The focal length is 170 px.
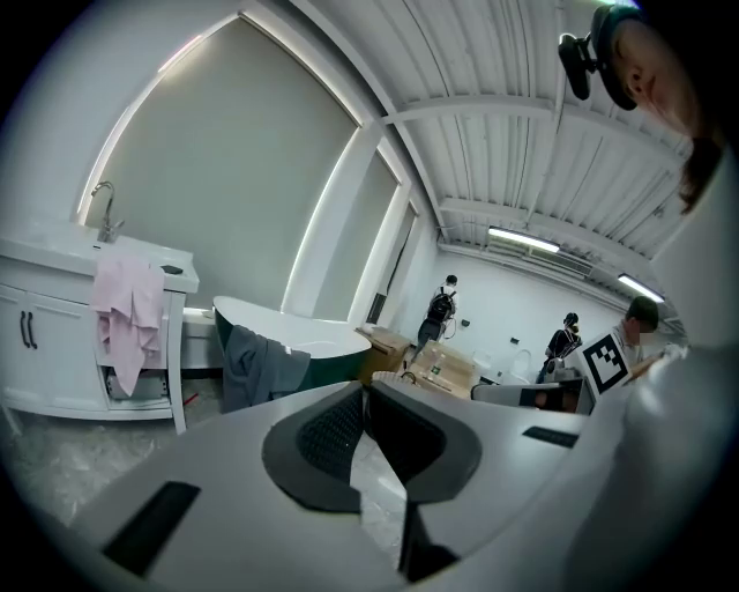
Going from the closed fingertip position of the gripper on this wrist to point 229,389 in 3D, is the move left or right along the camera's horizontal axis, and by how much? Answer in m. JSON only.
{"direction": "left", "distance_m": 0.526}

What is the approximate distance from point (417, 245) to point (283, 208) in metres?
2.24

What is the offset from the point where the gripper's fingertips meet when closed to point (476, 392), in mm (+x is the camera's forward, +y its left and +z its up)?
(55, -120, -58)

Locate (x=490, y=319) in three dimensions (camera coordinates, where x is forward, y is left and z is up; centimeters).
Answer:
(315.8, -260.0, -50.5)

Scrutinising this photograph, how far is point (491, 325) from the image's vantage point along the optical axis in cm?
312.5

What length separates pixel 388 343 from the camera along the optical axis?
160.6cm

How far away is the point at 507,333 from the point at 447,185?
3.01 metres

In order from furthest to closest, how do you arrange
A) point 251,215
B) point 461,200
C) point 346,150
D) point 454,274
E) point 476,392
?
point 454,274, point 461,200, point 346,150, point 251,215, point 476,392

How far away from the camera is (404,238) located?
285.1cm

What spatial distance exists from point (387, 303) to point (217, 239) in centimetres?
246.8

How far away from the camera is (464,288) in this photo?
3555mm

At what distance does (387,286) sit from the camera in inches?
114.61

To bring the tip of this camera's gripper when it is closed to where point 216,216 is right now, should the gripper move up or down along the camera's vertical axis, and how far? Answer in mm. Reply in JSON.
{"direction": "up", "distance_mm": 540}

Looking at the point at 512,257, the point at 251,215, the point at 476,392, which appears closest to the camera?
the point at 476,392

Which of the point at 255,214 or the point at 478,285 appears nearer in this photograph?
the point at 255,214

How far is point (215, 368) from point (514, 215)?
12.155 ft

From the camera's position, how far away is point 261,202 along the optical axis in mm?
1035

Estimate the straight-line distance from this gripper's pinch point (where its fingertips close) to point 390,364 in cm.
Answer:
156.0

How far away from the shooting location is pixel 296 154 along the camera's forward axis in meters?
1.07

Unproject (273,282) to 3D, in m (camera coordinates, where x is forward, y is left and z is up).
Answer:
(1.316, 0.745, 0.104)

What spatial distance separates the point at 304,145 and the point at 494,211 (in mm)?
2610

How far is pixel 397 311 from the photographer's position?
2.98 meters

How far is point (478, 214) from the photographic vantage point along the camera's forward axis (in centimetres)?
226.7

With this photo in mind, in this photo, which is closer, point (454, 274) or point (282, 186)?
point (282, 186)

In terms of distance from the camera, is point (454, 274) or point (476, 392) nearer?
point (476, 392)

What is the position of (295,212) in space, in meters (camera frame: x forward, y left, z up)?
(1.269, 0.563, 0.670)

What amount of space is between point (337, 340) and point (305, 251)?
0.86 meters
